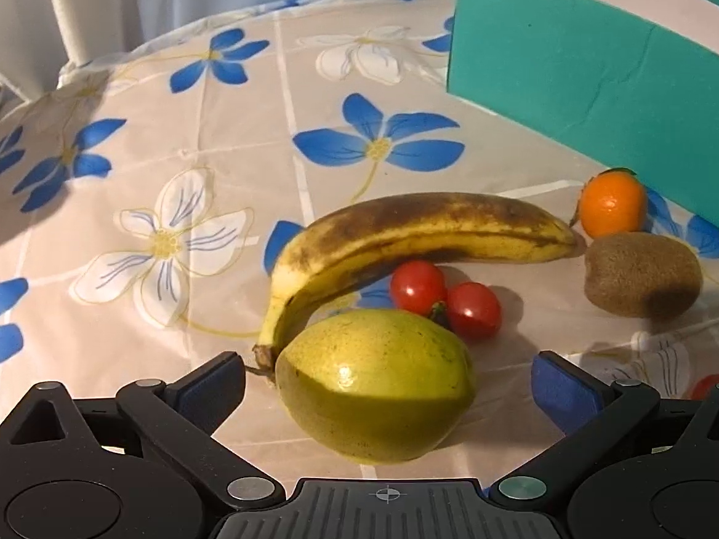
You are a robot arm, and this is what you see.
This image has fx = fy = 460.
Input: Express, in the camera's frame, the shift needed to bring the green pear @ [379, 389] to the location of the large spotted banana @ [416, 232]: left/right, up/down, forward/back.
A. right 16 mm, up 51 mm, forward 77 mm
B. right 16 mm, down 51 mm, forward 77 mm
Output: A
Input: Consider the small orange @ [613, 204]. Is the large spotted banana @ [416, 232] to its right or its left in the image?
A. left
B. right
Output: A
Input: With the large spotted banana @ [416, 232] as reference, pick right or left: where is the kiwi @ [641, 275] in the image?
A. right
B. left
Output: A
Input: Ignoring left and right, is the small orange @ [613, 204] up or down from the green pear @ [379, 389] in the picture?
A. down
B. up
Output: B
